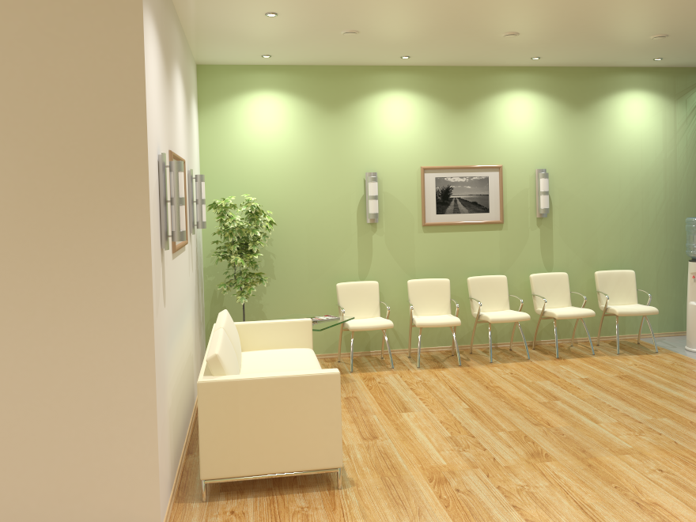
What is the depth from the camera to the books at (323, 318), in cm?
707.7
